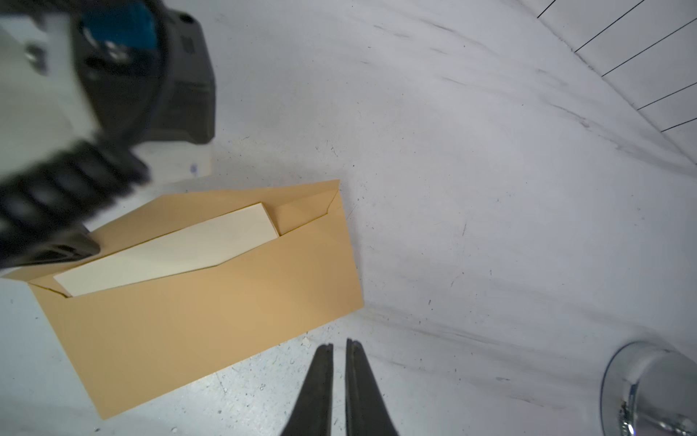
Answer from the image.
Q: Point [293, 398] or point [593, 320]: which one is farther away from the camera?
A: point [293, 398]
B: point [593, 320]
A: B: point [593, 320]
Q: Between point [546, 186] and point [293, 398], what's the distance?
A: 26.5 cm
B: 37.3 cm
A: B: 37.3 cm
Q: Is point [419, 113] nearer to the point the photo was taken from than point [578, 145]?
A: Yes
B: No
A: A: Yes
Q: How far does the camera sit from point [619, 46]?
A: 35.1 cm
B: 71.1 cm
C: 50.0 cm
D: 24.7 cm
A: A: 35.1 cm
